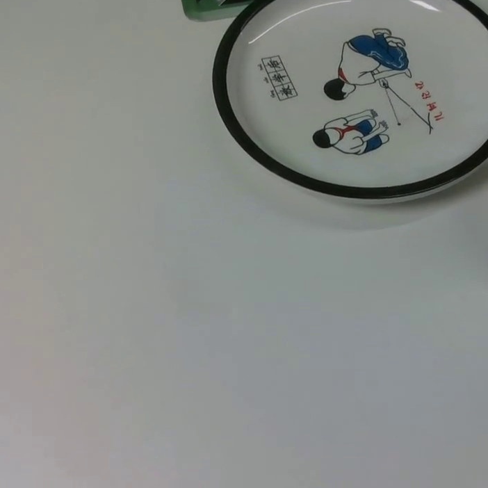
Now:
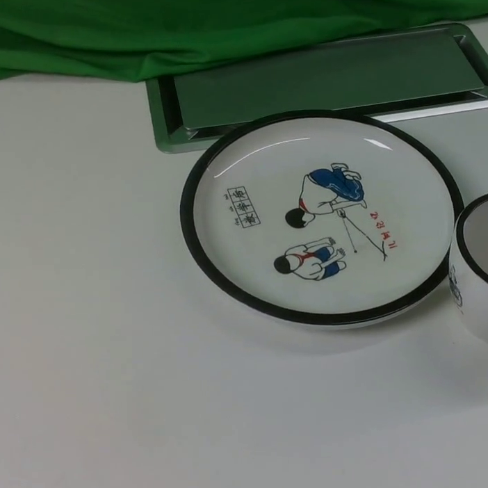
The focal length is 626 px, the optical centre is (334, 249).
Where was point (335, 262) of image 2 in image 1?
[377, 135]
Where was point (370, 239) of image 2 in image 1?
[415, 111]
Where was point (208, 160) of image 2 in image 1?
[238, 28]
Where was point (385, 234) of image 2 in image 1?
[431, 105]
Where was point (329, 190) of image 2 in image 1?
[371, 58]
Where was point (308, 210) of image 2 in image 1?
[349, 80]
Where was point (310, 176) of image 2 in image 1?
[350, 43]
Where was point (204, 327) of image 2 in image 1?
[243, 203]
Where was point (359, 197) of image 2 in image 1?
[403, 65]
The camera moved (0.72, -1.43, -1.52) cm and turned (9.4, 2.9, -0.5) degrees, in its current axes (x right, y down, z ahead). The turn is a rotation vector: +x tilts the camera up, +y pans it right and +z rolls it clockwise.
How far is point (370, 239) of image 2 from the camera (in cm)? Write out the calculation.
Same point in image 1: (415, 111)
Lens distortion: small
Corrected for the turn = (415, 111) rotated by (-9.4, -2.9, 0.5) degrees = (382, 217)
Shift in y = 217 - 239 = -22 px
Pixels from centre = 217 - 249 = -32 px
Depth = (focal length · move down - pixels from centre · move ahead) / shift = (626 · (-1.43) - (-32) · (-1.52)) / (-22) = (-895.18 - 48.64) / (-22) = -943.82 / (-22) = 42.9 cm
